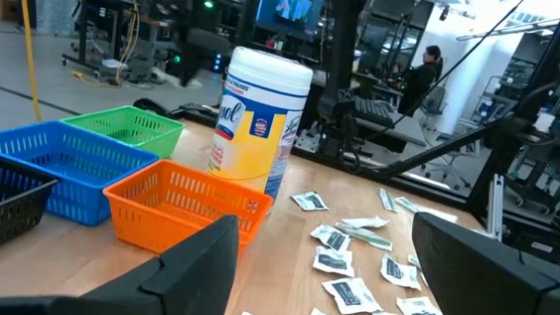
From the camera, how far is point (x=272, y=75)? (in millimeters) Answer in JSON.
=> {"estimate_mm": 363}
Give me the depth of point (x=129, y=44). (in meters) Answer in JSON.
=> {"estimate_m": 3.636}
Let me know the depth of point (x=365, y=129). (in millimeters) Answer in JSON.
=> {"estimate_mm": 1074}
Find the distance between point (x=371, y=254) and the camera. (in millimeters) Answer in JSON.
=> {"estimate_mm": 435}
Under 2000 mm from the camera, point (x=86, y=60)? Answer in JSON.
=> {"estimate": false}
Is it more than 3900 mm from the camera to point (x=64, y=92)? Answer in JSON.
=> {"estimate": false}
